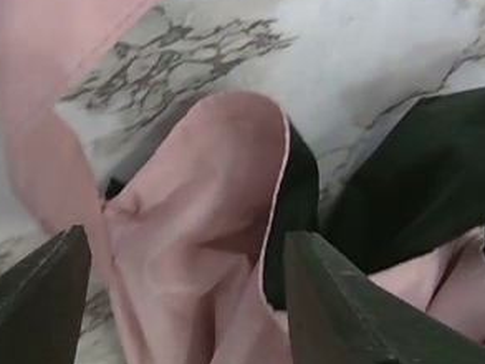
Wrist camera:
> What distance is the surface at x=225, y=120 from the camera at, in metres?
approx. 0.197 m
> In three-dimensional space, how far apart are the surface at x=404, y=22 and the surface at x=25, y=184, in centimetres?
approx. 14.3 cm
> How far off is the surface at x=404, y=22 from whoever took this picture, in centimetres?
approx. 23.4 cm
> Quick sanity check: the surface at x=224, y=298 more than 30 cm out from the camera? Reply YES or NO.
NO
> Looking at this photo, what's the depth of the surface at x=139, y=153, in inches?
approx. 7.9 in
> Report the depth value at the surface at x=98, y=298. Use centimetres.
approx. 12.2 cm
